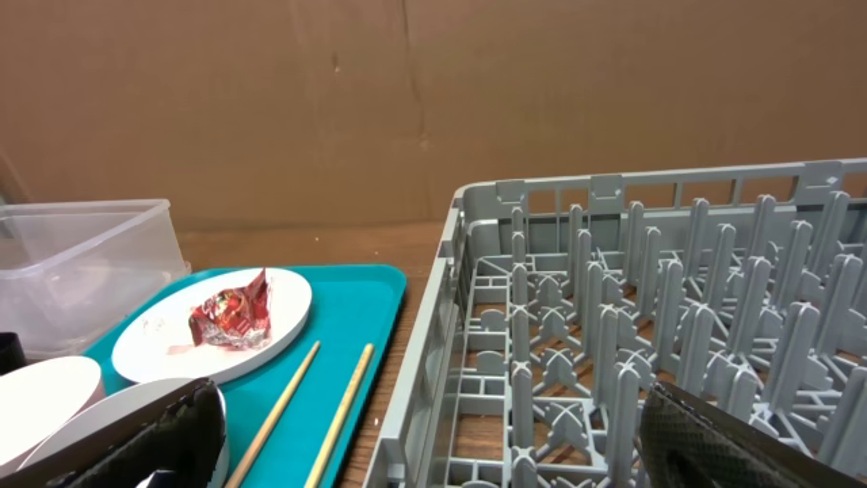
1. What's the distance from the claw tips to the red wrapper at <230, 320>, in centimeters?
around 36 centimeters
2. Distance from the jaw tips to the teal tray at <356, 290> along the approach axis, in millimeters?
around 353 millimeters
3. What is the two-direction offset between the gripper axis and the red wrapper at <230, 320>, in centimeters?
left by 18 centimeters, then down by 16 centimeters
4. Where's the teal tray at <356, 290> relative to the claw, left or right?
left
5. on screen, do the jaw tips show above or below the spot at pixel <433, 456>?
above
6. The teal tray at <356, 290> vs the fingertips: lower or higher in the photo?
higher
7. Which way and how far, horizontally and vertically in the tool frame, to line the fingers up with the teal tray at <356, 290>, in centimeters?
left by 8 centimeters, then down by 18 centimeters
